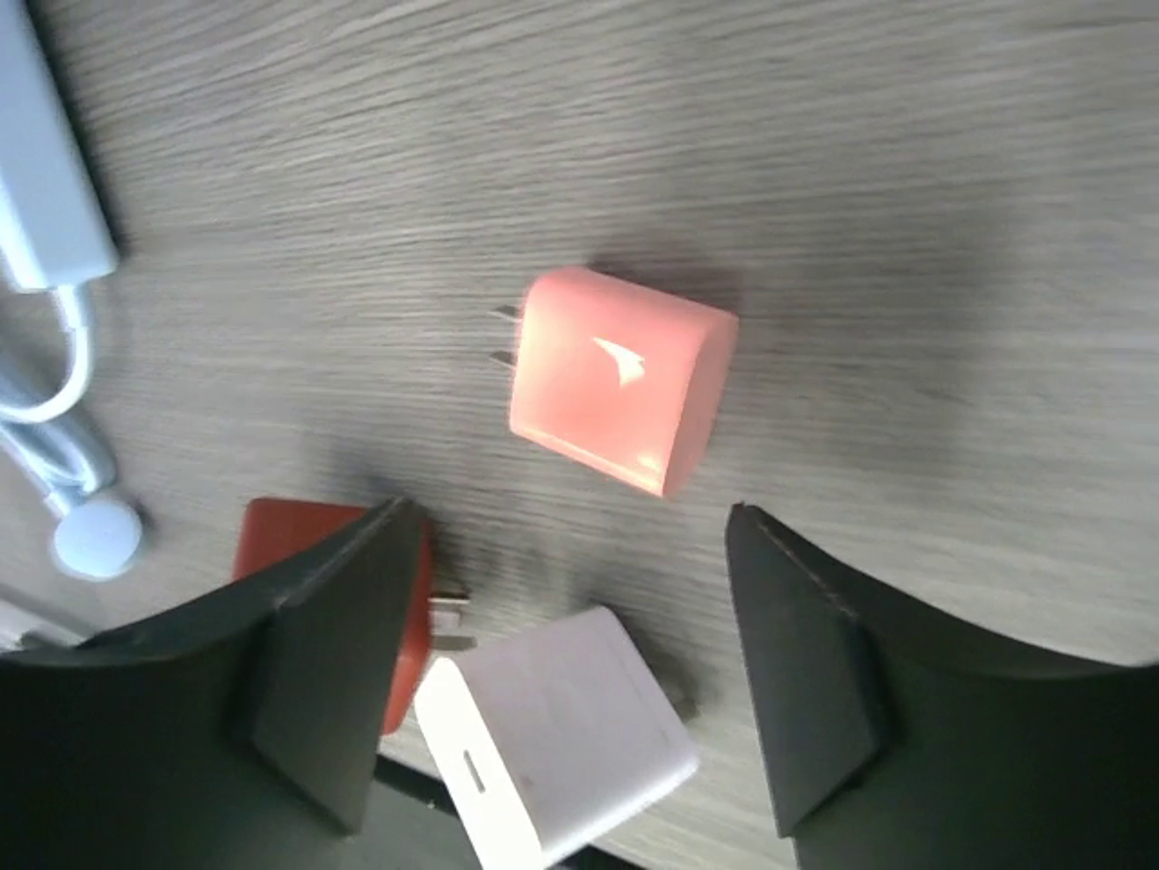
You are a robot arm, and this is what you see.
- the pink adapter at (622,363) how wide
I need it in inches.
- That'd be about 1.9 inches.
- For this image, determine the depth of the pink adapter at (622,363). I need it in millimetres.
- It's about 150 millimetres away.
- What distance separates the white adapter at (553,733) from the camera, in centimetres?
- 17.7 centimetres.
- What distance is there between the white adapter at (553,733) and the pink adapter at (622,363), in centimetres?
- I'd say 9.5 centimetres.
